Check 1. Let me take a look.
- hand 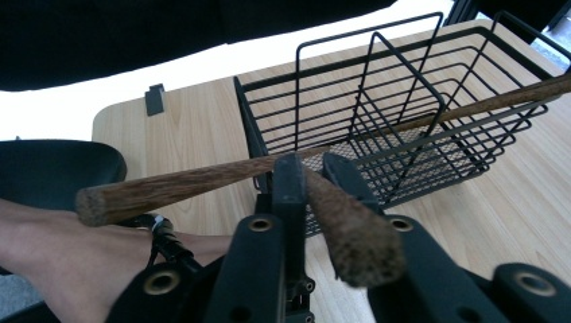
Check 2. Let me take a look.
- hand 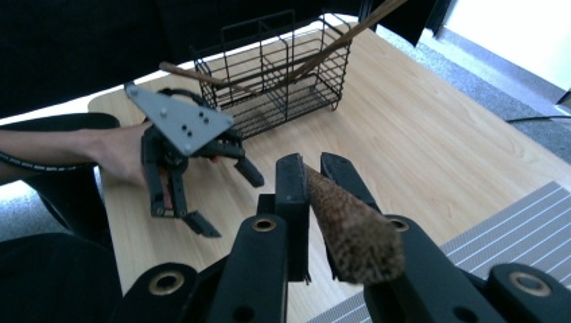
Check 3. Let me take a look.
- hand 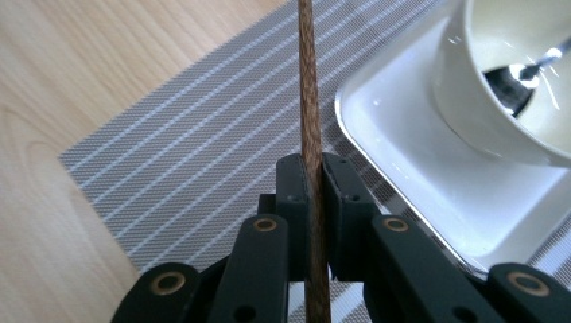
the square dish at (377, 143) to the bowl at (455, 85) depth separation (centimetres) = 4
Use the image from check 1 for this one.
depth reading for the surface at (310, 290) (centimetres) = 19
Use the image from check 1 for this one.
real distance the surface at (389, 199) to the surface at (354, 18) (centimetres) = 123
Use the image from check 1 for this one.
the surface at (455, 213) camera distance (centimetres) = 28
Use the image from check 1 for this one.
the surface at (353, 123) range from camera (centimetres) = 27
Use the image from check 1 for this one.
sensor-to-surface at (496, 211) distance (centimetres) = 28
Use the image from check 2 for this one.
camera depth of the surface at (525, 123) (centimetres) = 134
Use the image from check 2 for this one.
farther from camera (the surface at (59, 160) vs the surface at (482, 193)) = surface at (482, 193)
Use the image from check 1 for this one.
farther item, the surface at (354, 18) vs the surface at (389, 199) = surface at (354, 18)
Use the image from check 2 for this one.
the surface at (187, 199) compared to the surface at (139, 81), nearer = surface at (187, 199)
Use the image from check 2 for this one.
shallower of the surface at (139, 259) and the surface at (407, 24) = surface at (139, 259)
